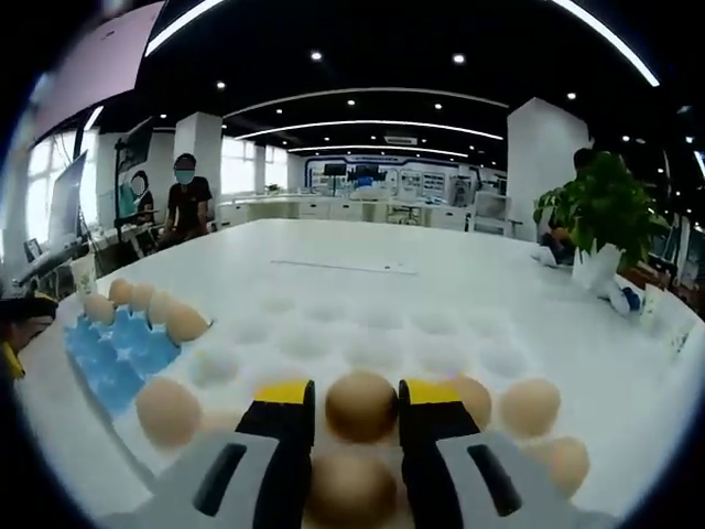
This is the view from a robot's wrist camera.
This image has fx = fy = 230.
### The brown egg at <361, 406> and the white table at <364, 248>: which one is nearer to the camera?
the brown egg

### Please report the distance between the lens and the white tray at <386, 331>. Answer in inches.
approximately 7.7 inches

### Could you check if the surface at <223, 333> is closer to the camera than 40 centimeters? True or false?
true

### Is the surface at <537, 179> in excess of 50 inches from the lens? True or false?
true

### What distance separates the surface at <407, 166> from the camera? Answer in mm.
approximately 5582 millimeters

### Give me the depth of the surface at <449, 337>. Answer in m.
approximately 0.184 meters

